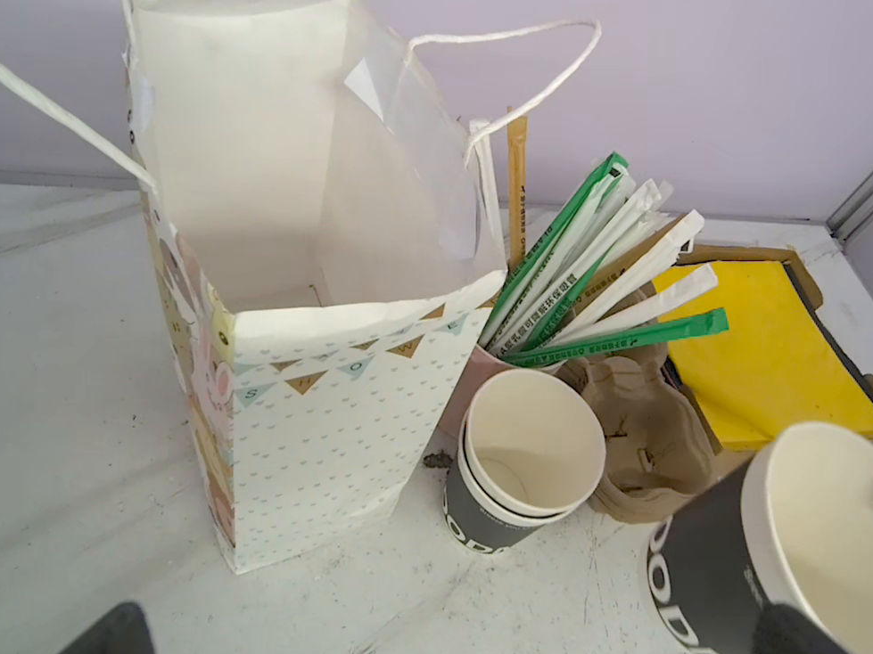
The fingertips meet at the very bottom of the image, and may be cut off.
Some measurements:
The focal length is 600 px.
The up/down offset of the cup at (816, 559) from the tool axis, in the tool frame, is 134 mm down.
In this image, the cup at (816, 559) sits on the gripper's right.
